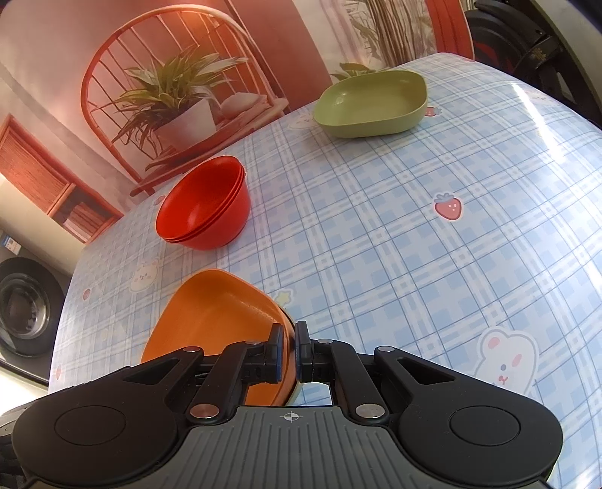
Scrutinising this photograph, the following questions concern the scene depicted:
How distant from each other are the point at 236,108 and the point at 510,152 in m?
0.538

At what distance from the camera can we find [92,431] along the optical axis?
0.134 feet

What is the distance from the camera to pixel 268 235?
0.949 feet

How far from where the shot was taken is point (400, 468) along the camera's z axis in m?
0.038

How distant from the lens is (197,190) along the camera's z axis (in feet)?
1.089

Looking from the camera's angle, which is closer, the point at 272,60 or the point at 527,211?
the point at 527,211

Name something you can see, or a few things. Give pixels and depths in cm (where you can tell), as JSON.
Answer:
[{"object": "washing machine", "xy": [26, 312]}, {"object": "green plate", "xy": [373, 102], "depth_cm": 33.2}]

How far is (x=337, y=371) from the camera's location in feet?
0.248

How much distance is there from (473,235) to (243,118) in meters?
0.549

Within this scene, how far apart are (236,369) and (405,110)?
0.356 m

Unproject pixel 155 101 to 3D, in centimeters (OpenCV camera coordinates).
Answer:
(-28.7, -34.8, 48.4)

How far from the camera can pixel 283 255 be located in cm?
26.6

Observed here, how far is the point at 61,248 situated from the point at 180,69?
3.976 feet

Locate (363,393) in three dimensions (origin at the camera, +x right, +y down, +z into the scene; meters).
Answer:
(0.018, 0.032, 0.062)

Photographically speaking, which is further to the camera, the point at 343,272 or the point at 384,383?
the point at 343,272

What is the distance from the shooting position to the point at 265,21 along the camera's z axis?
40.2cm

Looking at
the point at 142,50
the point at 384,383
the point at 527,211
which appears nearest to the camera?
the point at 384,383

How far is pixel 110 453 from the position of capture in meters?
0.037
